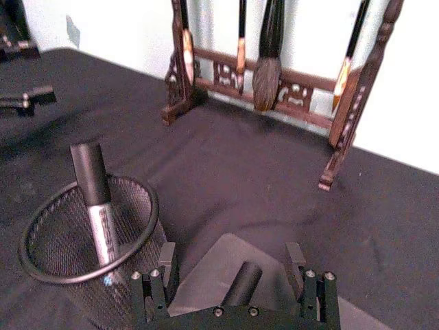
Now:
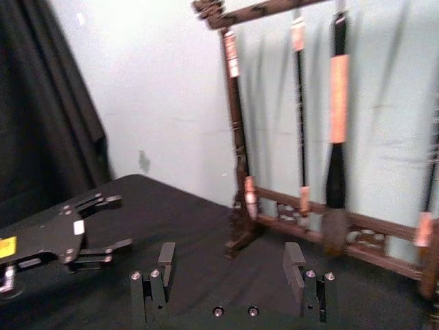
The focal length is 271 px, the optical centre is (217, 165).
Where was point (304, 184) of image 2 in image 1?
[240, 35]
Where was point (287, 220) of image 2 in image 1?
[223, 83]
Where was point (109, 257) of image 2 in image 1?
[27, 103]
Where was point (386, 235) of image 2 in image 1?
[309, 89]
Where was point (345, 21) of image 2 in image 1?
out of view
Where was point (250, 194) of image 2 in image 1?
[187, 53]
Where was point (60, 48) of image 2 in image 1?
out of view
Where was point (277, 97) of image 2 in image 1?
out of view
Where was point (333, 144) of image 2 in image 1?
out of view
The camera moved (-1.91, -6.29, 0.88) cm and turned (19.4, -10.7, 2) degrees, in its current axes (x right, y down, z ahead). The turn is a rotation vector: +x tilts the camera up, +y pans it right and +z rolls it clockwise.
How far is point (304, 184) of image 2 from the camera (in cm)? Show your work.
In image 1: (240, 35)
Lens distortion: small
Without the rotation = (240, 35) rotated by (-19.4, 10.7, -2) degrees = (285, 132)
Parallax in y = 132 - 184 = -52 px
Pixels from centre = 132 - 165 = -33 px
Depth = (focal length * move down - pixels from centre * move ahead) / parallax = (271 * (-6.29) - (-33) * 0.88) / (-52) = (-1704.59 - (-29.04)) / (-52) = -1675.55 / (-52) = 32.2 cm
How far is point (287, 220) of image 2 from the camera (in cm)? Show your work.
In image 1: (223, 83)
Lens distortion: small
Without the rotation = (223, 83) rotated by (-19.4, 10.7, -2) degrees = (272, 176)
Parallax in y = 176 - 220 = -44 px
Pixels from centre = 176 - 165 = 11 px
Depth = (focal length * move down - pixels from centre * move ahead) / parallax = (271 * (-6.29) - 11 * 0.88) / (-44) = (-1704.59 - 9.68) / (-44) = -1714.27 / (-44) = 39.0 cm
